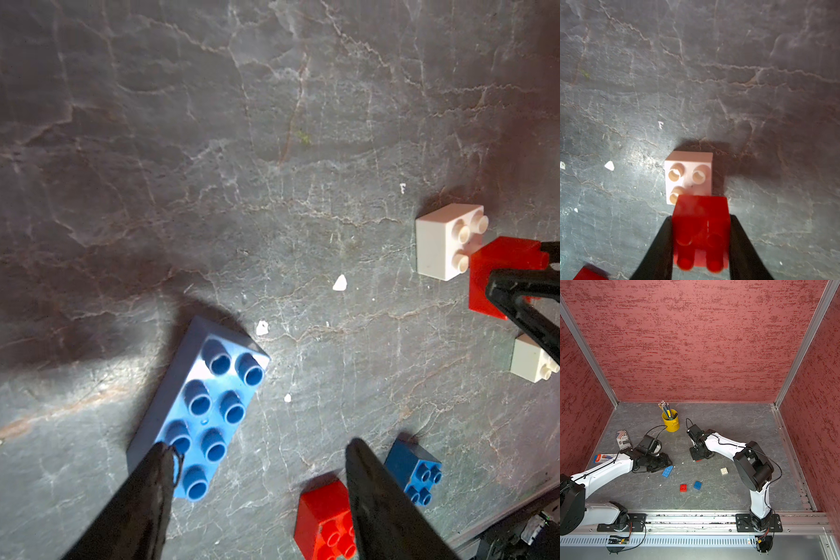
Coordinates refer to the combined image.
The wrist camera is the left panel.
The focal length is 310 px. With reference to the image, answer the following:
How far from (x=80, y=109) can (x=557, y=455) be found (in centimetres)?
58.6

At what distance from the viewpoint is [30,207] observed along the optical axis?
94mm

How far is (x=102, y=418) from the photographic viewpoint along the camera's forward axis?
121 millimetres

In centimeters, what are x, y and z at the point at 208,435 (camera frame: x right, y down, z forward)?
(-2.8, 5.8, 12.4)

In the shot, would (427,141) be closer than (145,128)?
No

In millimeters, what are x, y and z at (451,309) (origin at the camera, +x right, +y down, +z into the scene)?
(118, 19, 226)

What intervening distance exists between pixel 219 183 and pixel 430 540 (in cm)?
11.5

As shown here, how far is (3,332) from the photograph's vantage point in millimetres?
98

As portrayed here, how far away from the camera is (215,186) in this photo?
0.12 meters

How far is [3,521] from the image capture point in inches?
4.36

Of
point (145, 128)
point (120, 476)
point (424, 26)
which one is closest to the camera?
point (145, 128)

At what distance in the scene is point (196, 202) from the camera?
120 mm

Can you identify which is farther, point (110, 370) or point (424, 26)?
point (424, 26)

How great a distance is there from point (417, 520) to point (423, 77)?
0.581 ft

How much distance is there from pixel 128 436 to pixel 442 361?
0.689ft

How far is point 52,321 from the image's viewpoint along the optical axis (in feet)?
0.34

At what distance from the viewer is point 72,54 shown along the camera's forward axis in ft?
0.30

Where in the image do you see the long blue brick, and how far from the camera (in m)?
(206, 402), 0.118 m
